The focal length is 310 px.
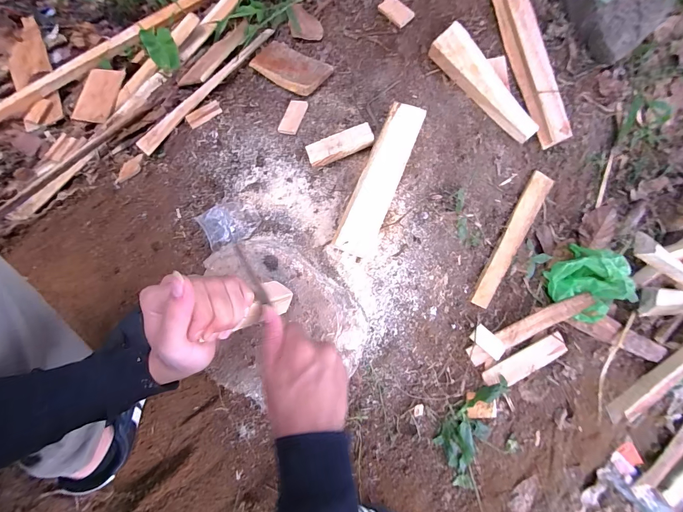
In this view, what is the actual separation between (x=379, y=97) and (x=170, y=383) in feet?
1.874

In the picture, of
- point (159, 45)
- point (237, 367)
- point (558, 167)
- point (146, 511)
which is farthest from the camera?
point (159, 45)

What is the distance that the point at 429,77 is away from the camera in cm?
60.7

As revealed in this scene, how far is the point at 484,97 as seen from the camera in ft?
1.887

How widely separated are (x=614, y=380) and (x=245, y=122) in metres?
1.006

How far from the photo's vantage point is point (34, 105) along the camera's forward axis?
2.721 ft

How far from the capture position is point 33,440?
0.292 metres

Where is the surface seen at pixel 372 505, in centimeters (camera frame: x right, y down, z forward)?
(5.9, 47.2, 58.6)

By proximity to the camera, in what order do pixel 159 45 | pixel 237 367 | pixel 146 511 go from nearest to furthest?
1. pixel 237 367
2. pixel 146 511
3. pixel 159 45

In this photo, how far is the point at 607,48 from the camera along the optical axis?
1.860 feet

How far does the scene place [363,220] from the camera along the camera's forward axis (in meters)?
0.525

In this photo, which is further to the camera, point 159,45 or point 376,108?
point 159,45

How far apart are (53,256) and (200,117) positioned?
1.218ft

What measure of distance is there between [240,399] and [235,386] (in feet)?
0.681

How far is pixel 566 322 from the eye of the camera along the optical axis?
2.270 feet

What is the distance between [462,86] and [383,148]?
0.687ft

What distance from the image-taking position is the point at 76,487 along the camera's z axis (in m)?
0.430

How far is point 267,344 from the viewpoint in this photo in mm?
296

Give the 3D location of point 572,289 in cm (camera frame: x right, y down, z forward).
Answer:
(50.5, 7.4, 67.9)

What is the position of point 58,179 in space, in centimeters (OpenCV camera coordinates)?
(-65.9, -17.9, 72.3)

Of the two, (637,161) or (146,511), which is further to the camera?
(637,161)

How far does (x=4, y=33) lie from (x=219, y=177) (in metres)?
0.940
